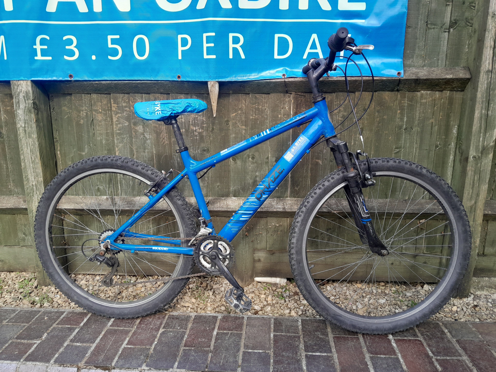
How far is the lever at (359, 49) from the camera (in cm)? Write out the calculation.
Opposite edges: (344, 49), (374, 47)
Actual size ≈ 9.1 cm
Apparent size = sqrt((374 - 344)^2 + (49 - 47)^2) = 30 px
Focal length ≈ 370 px
Depth = focal length * actual size / apparent size = 370 * 9.1 / 30 = 112.2 cm
